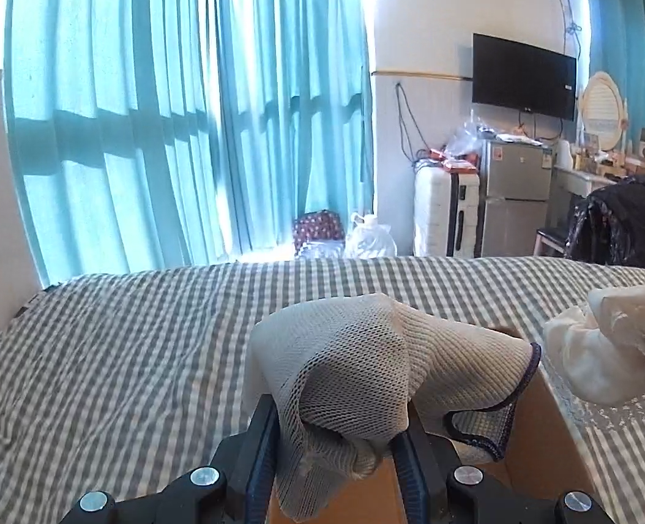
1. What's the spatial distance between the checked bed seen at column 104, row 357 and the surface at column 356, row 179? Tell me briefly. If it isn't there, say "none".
Estimated: 2.021 m.
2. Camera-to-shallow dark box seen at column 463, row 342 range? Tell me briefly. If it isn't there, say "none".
none
